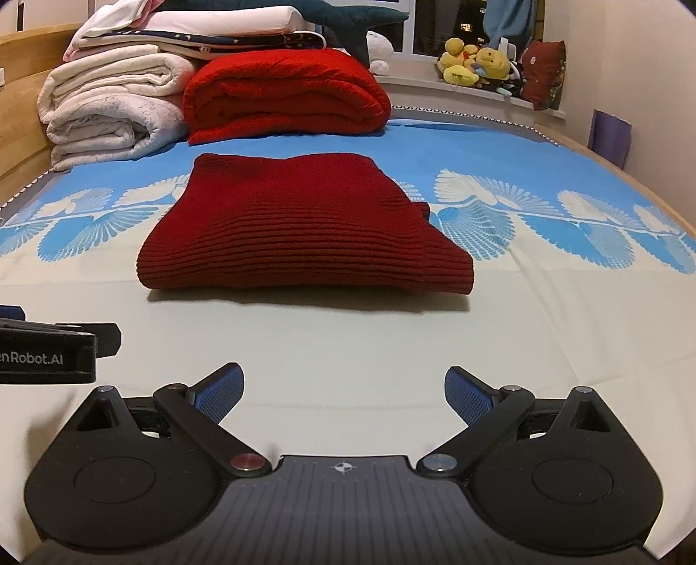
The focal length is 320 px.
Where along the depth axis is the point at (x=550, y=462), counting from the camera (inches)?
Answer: I'd say 2.0 in.
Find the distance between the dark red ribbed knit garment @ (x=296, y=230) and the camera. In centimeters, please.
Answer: Maybe 28.4 cm.
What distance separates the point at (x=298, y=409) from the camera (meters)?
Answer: Approximately 0.224 m.
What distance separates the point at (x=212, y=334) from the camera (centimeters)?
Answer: 27.5 cm, roughly.
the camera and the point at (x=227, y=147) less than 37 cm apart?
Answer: no
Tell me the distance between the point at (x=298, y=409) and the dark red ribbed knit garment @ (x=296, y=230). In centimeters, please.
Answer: Roughly 15.2 cm.
